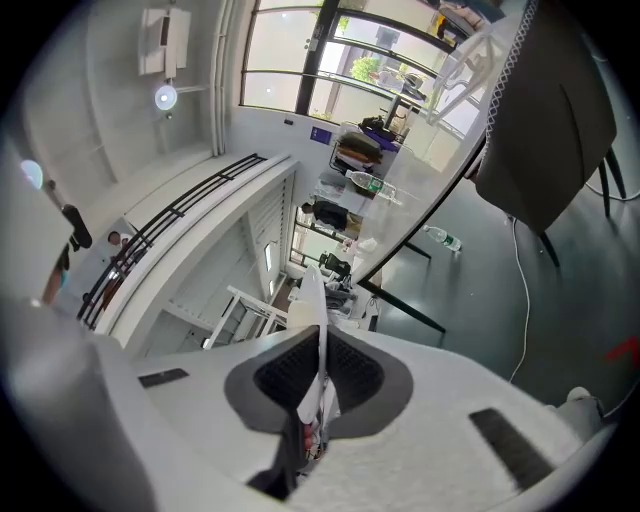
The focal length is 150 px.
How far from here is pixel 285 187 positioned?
4104 mm

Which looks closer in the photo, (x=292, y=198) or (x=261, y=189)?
(x=261, y=189)

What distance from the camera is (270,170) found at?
2.91m

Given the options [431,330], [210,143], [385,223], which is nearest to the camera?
[385,223]

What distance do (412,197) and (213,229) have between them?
2.26m

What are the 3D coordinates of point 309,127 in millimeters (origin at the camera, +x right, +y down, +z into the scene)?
(-254, -2784, 2804)

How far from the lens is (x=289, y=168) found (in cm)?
321.1

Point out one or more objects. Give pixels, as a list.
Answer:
- plate [311,311]

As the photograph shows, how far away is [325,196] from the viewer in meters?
3.58

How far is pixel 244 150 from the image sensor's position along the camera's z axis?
3.57 m

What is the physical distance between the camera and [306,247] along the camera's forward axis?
6158 mm

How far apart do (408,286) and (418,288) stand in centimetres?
17.1

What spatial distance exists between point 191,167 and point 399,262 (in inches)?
197.05

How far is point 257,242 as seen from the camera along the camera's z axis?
3.94m

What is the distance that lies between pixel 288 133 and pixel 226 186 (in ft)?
6.78

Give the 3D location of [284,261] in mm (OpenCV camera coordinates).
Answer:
(-1466, 395, 5953)

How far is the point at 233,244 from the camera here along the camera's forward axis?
9.563 ft

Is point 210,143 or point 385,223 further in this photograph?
point 210,143
